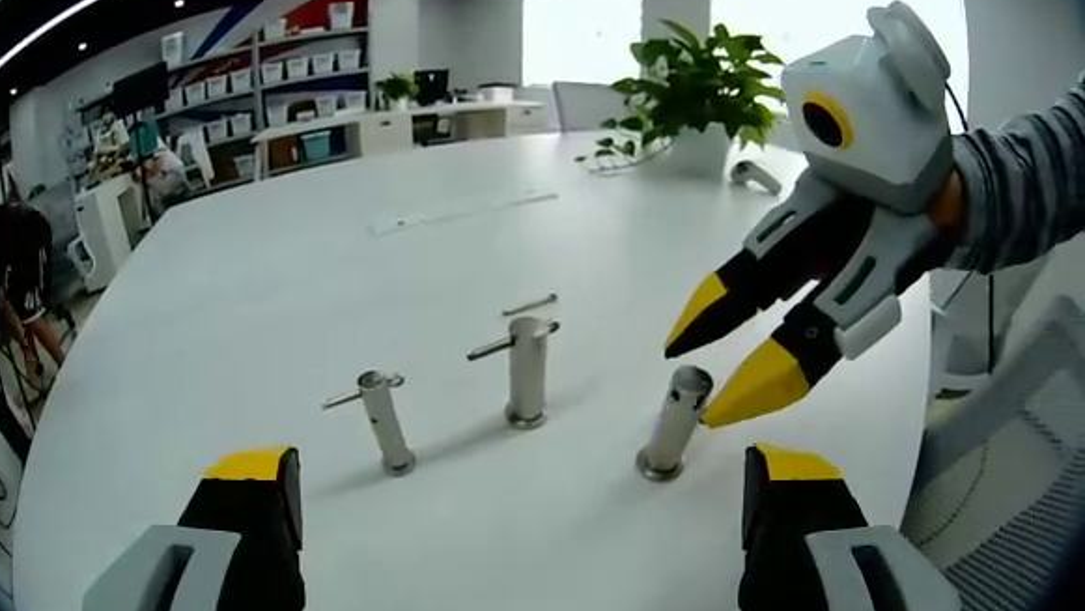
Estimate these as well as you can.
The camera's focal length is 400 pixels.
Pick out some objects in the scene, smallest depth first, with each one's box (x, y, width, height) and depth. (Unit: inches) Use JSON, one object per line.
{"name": "metal cylinder", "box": [637, 364, 76, 118], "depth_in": 6.0}
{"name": "metal cylinder", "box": [357, 370, 58, 106], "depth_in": 6.3}
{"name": "metal pin", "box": [467, 316, 93, 114], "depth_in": 7.4}
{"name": "green potted plant", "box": [577, 21, 207, 157], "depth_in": 27.2}
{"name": "green potted plant", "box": [377, 73, 41, 37], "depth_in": 116.9}
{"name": "black computer monitor", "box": [415, 69, 35, 38], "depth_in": 132.4}
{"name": "white plastic bin", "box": [230, 112, 22, 24], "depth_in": 146.7}
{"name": "white plastic bin", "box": [329, 2, 26, 28], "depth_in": 150.6}
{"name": "white plastic bin", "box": [310, 52, 26, 23], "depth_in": 155.5}
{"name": "white plastic bin", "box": [338, 49, 24, 22], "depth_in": 162.6}

